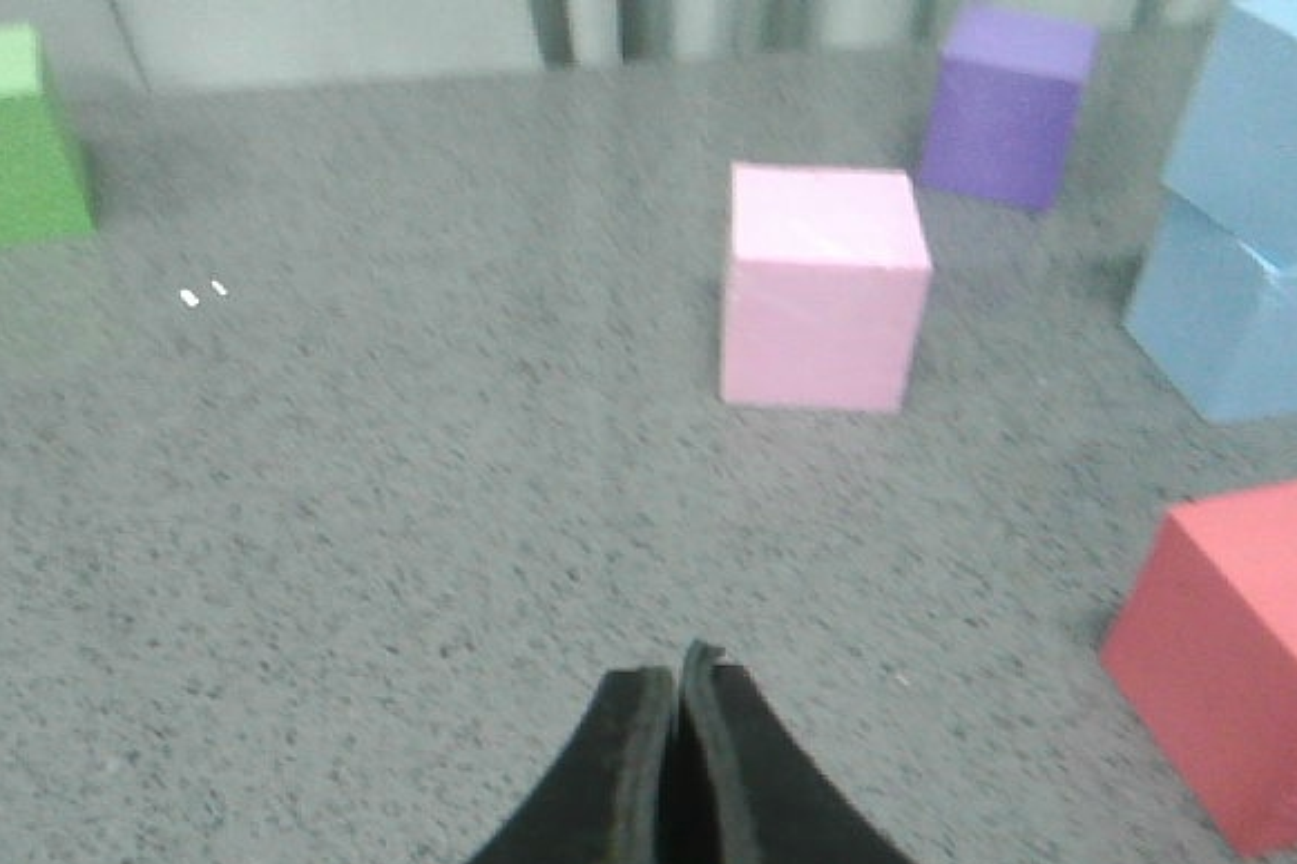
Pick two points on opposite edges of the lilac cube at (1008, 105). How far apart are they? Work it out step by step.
True size ~ 5.8 cm
Edge pixels: (938, 89), (1075, 121)
Apparent size = sqrt((1075 - 938)**2 + (121 - 89)**2) = 141 px
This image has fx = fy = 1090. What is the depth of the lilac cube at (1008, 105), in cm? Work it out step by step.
Depth = focal length * true size / apparent size = 1090 * 5.8 / 141 = 44.8 cm
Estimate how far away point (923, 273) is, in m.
0.345
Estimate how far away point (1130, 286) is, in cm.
44.8
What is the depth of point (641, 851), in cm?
8.4
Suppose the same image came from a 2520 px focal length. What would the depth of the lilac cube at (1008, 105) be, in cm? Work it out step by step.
Depth = focal length * true size / apparent size = 2520 * 5.8 / 141 = 103.7 cm
